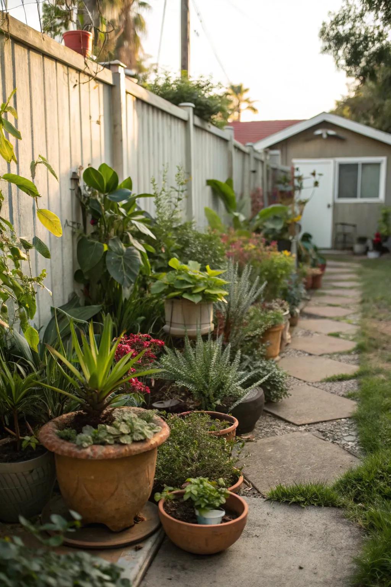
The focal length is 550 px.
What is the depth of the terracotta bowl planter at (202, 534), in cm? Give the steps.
Edge pixels: (158, 516), (247, 516)
Physical size ≈ 35.7 cm
Apparent size = 247 − 158 = 89 px
Distance from the camera = focal length × physical size / apparent size = 550 × 35.7 / 89 = 220.6 cm
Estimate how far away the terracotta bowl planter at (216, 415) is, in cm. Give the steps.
Edge pixels: (178, 413), (235, 435)
Physical size ≈ 33.8 cm
Apparent size = √((235 − 178)² + (435 − 413)²) = 61 px
Distance from the camera = focal length × physical size / apparent size = 550 × 33.8 / 61 = 304.8 cm
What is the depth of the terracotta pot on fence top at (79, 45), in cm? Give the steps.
Edge pixels: (62, 40), (92, 40)
Physical size ≈ 20.3 cm
Apparent size = 92 − 62 = 30 px
Distance from the camera = focal length × physical size / apparent size = 550 × 20.3 / 30 = 372.2 cm
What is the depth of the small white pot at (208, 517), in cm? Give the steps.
Edge pixels: (195, 514), (225, 514)
Physical size ≈ 12.1 cm
Apparent size = 225 − 195 = 30 px
Distance from the camera = focal length × physical size / apparent size = 550 × 12.1 / 30 = 221.8 cm
